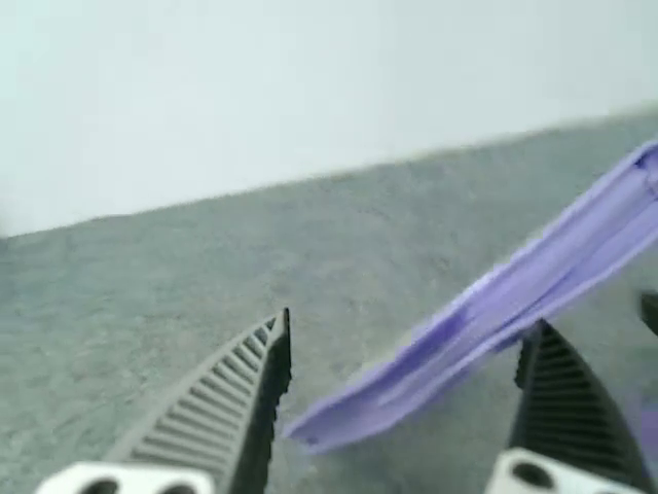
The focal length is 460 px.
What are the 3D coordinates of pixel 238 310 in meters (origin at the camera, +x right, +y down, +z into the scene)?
(-0.074, 0.053, 0.387)

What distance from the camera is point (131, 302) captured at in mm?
399

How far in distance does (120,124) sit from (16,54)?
0.099m

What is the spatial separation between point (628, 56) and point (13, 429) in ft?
2.525

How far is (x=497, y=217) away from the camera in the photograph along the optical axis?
1.566 ft

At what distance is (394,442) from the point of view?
292 millimetres

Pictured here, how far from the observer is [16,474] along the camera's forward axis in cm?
28.2

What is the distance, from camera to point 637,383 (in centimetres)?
32.0

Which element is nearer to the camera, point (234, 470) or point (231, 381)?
point (234, 470)

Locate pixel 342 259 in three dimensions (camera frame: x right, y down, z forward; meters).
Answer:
(0.015, 0.012, 0.434)

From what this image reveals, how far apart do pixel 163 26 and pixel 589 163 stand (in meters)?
0.489

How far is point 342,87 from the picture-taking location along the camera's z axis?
1.679ft

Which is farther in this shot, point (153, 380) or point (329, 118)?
point (329, 118)

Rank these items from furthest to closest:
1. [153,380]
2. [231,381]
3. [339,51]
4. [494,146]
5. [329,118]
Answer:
[494,146] → [329,118] → [339,51] → [153,380] → [231,381]

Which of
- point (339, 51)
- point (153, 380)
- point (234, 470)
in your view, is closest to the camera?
point (234, 470)

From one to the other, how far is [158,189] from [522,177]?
16.14 inches

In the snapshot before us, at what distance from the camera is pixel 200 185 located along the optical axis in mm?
519

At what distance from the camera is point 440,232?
1.518ft

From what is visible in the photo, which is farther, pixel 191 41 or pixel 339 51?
pixel 339 51

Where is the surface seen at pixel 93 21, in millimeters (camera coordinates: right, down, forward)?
(-205, -198, 407)

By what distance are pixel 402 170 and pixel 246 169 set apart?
0.186m

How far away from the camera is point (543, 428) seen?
86 mm

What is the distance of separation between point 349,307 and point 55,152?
324 mm
